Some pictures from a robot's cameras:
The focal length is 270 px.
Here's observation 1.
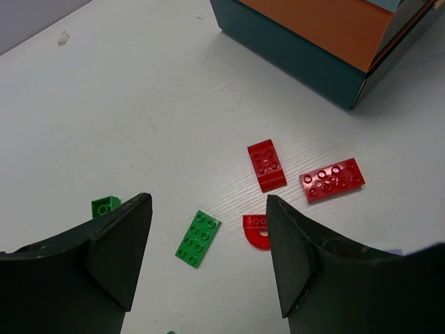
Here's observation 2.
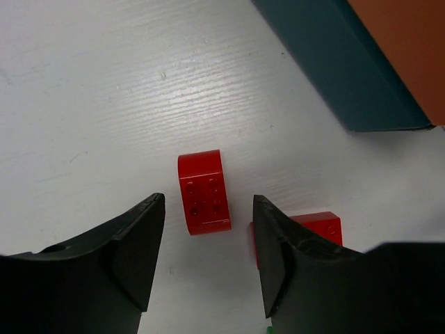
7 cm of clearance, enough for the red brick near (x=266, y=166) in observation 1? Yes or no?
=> Yes.
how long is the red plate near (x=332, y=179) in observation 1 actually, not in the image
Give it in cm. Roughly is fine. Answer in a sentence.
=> I'd guess 6 cm.
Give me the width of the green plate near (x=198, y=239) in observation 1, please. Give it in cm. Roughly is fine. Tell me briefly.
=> The green plate near (x=198, y=239) in observation 1: about 3 cm.
